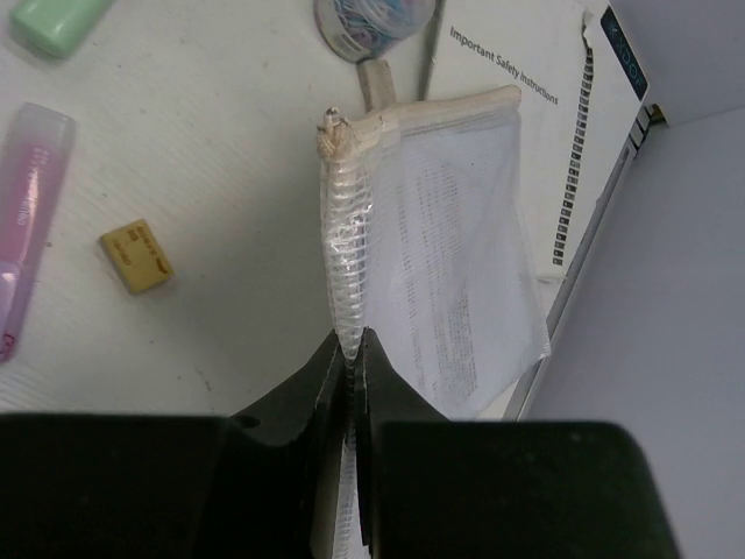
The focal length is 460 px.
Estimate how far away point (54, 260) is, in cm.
21.6
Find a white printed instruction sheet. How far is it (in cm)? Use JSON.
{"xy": [530, 82], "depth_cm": 38.6}
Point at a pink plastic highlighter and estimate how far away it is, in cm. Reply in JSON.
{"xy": [26, 204], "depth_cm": 21.0}
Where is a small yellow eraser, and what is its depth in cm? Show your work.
Position in the image: (136, 256)
Edge pixels: (119, 227), (153, 287)
Apparent size = sqrt((153 - 119)^2 + (287 - 227)^2) = 69 px
True size ≈ 3.3 cm
Distance = focal length * true size / apparent size = 460 * 3.3 / 69 = 22.0 cm
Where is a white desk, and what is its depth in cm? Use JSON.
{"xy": [210, 128], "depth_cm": 25.7}
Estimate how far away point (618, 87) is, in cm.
50.4
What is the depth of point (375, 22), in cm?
27.1
